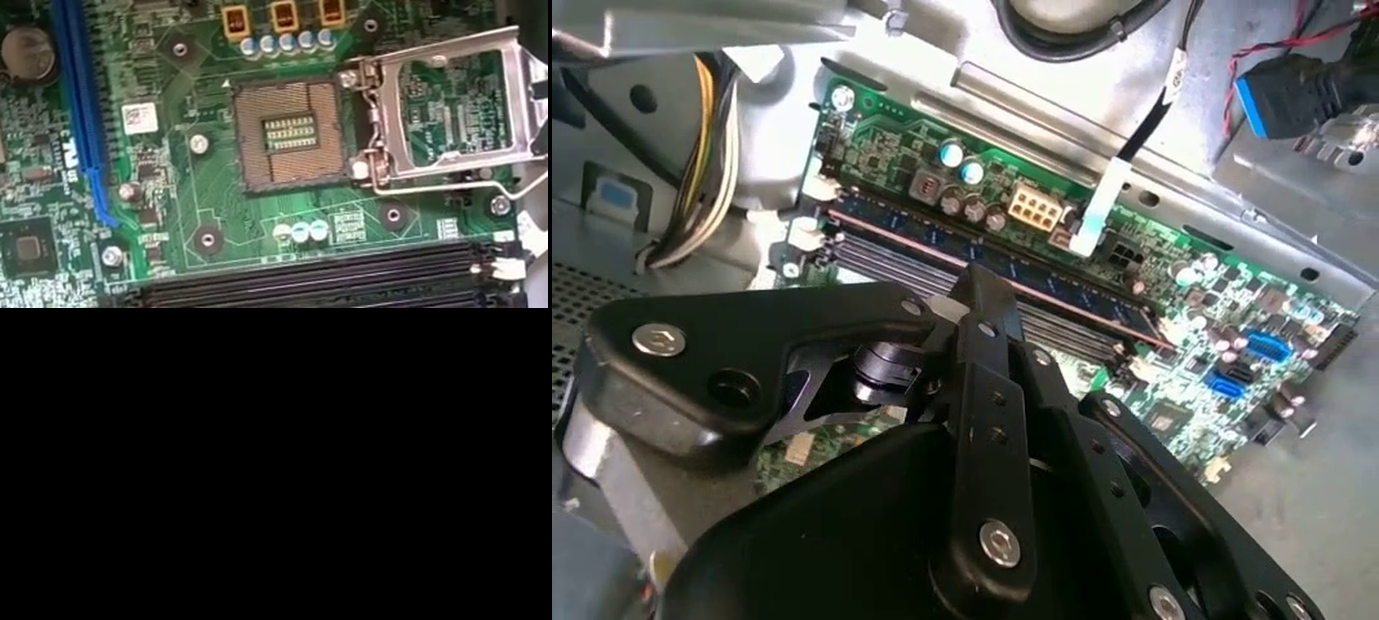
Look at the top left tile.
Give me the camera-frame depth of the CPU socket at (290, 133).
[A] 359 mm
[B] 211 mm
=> [B] 211 mm
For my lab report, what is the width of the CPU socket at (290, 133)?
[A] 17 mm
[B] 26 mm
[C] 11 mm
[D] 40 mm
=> [D] 40 mm
